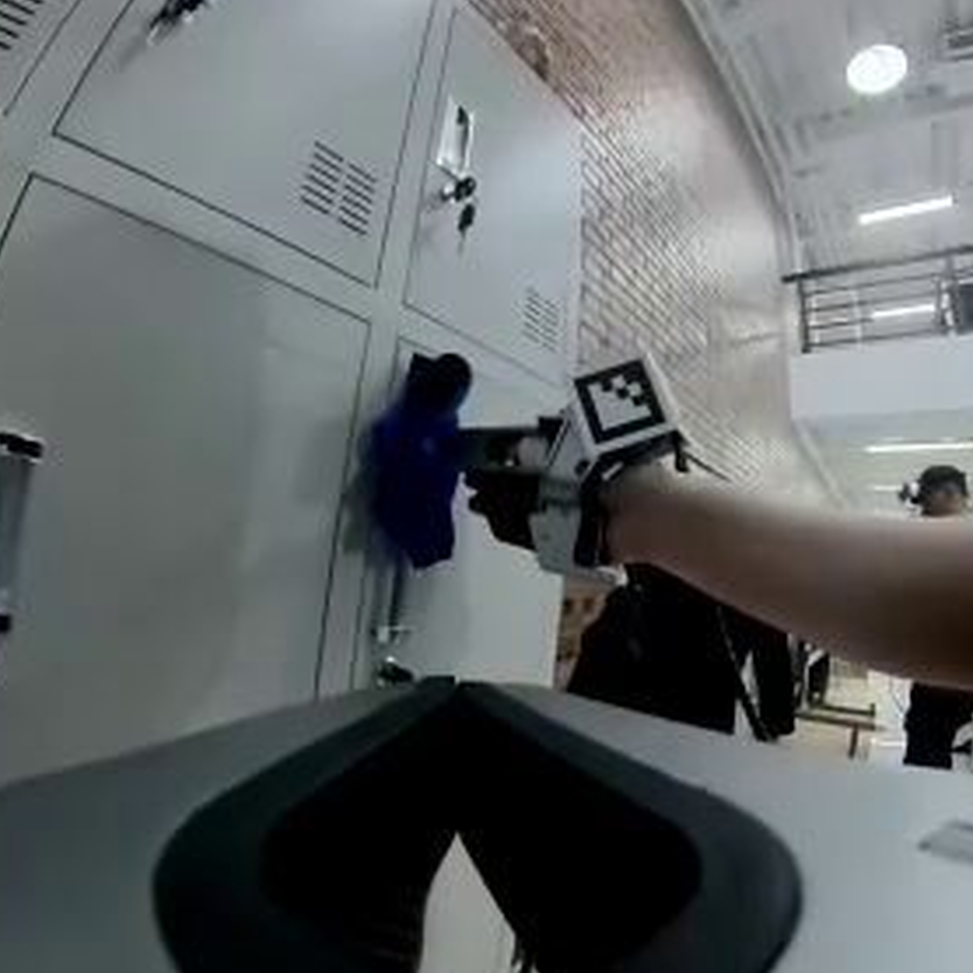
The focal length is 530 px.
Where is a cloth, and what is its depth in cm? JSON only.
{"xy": [414, 456], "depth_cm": 40.8}
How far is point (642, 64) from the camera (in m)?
2.452
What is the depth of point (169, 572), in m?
0.292
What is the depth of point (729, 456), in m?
2.800
